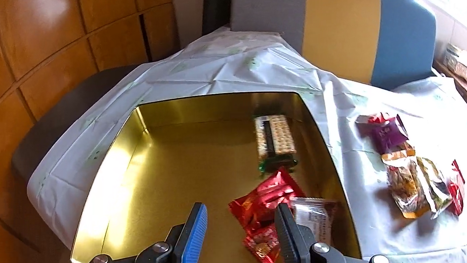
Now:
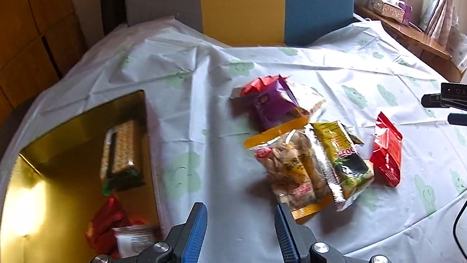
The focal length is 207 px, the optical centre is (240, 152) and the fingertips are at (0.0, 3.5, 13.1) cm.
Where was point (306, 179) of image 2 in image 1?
[414, 192]
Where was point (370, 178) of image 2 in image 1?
[450, 201]
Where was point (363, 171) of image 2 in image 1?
[447, 194]
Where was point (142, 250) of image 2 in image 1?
[317, 219]
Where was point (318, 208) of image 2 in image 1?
[416, 216]
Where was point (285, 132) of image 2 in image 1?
[401, 157]
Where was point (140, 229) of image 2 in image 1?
[315, 202]
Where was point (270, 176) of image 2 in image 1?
[392, 185]
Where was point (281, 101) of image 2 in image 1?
[399, 134]
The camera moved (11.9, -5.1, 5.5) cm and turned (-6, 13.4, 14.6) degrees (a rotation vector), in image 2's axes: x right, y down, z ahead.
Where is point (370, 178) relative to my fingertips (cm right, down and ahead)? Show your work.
In image 1: (450, 201)
Lens distortion: too large to triangulate
Depth by eye ≈ 18.0 cm
Right of the camera ≈ 13.3 cm
Down from the camera ≈ 2.6 cm
From the fingertips = (right, down, depth) − fingertips = (13.3, 2.6, 18.0) − (0.0, 3.5, 13.1) = (13.3, -0.9, 4.9) cm
Is that point where the fingertips would close? no
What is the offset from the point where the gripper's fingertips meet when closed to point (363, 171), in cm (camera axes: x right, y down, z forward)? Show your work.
In image 1: (447, 194)
Lens distortion: too large to triangulate
Depth by eye ≈ 18.2 cm
Right of the camera ≈ 12.5 cm
Down from the camera ≈ 1.9 cm
From the fingertips = (right, down, depth) − fingertips = (12.5, 1.9, 18.2) − (0.0, 3.5, 13.1) = (12.5, -1.6, 5.1) cm
Is that point where the fingertips would close? no
